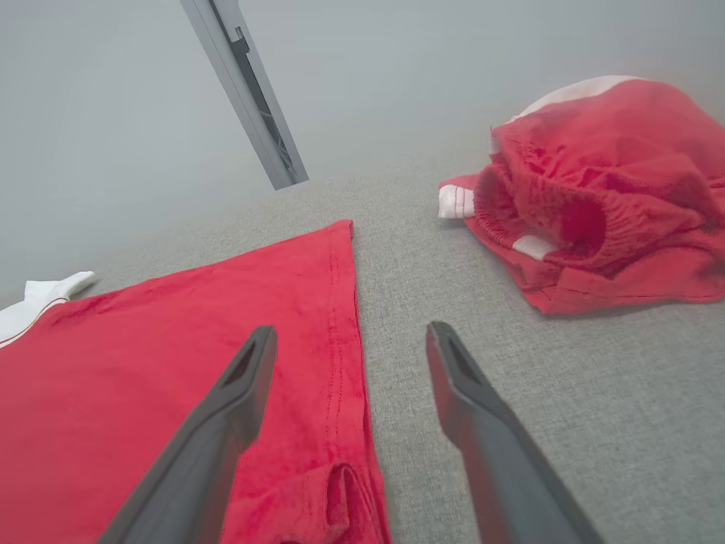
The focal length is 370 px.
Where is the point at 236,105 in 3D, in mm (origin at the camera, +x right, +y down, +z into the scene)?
(-212, -278, 635)

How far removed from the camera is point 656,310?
17.7 centimetres

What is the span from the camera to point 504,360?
0.176 meters

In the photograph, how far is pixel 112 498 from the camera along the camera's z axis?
0.172m

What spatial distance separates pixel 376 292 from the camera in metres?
0.231

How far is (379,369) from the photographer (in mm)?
189

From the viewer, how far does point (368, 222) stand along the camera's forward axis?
11.67 inches

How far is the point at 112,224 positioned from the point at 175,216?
0.130m

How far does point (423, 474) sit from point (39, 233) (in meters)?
0.893

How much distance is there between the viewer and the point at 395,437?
0.533ft

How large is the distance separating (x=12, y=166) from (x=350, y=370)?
2.630 feet

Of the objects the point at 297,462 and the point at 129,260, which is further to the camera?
the point at 129,260

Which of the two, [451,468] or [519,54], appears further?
[519,54]

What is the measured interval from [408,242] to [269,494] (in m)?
0.174

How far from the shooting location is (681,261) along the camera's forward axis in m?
0.175

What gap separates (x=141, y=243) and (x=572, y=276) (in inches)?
16.34

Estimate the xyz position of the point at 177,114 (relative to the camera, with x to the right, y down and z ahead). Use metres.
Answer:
(-0.311, -0.263, 0.627)

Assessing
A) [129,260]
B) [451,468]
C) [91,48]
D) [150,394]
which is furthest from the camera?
[91,48]

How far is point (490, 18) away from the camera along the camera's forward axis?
59.5 centimetres

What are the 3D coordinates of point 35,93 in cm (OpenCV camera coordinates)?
(-52.4, -28.8, 58.0)

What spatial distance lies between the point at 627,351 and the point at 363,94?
591 mm

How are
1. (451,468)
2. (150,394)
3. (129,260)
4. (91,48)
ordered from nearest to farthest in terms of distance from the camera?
1. (451,468)
2. (150,394)
3. (129,260)
4. (91,48)

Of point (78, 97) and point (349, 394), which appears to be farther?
point (78, 97)
